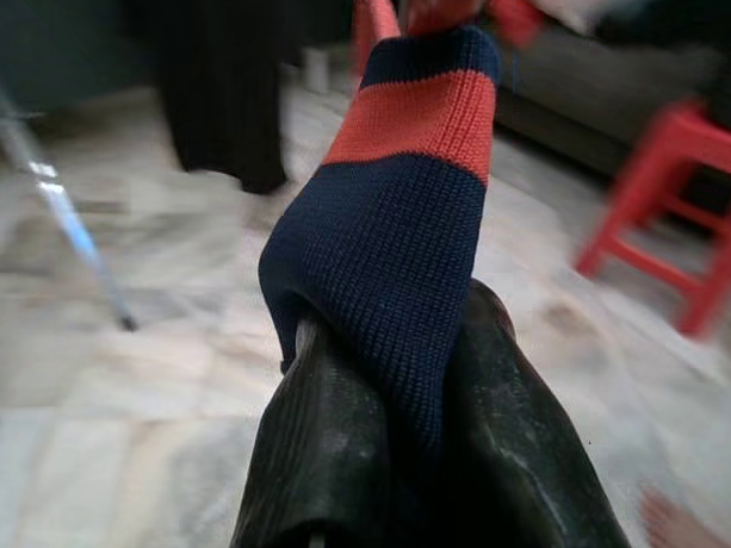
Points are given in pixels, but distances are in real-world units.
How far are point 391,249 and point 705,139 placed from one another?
1.100m

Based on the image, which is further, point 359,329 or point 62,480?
point 62,480

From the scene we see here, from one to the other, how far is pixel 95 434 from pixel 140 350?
18.0 cm

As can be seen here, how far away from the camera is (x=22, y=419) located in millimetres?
885

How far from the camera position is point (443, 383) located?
6.2 cm

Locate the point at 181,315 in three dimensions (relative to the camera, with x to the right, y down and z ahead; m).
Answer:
(-0.405, 0.092, 1.061)

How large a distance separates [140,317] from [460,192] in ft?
3.652

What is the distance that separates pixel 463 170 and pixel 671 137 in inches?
43.93

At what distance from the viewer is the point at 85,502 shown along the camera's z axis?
0.805 m

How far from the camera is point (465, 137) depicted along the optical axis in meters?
0.075

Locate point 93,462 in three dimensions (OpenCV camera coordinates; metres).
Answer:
(-0.479, 0.333, 0.843)

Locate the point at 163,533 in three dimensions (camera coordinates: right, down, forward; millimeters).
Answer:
(-327, 421, 777)

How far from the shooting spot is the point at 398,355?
2.31 inches

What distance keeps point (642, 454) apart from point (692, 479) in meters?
0.090

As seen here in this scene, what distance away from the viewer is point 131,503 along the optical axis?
804 mm

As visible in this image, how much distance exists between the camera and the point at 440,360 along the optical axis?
0.201ft

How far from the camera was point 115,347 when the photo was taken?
39.10 inches

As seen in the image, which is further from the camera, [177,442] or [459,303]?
[177,442]

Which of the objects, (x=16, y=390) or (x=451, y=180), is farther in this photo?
(x=16, y=390)

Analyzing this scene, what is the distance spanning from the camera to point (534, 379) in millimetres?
63

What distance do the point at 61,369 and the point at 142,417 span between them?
0.703 feet
